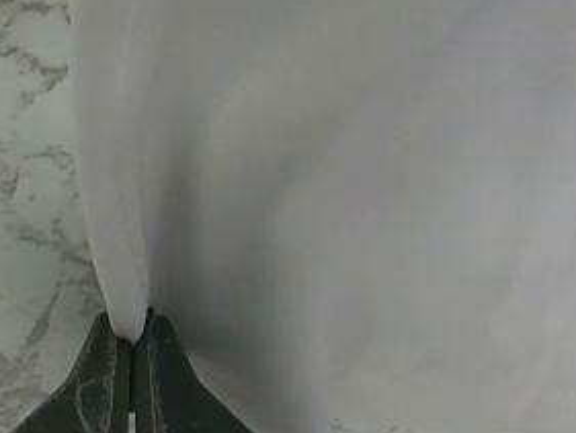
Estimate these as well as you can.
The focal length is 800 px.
Prompt: what's the real distance the point at <478, 263> to the point at <550, 401>
Response: 5.2cm

Prompt: what's the real distance the point at <169, 417> to the point at <44, 370>
Response: 6.1cm

Prompt: what's the real distance the point at <531, 224> to the point at <363, 405>
Response: 5.3cm

Prompt: The point at <83, 66> — depth?
Response: 11.9cm

Prompt: Estimate depth: the point at <550, 401>.
Response: 20.5cm

Prompt: Which is more close to camera, the point at <531, 224> or the point at <169, 417>?
Response: The point at <169, 417>

Prompt: Is the point at <478, 263> at less than 40cm from the camera?
Response: Yes

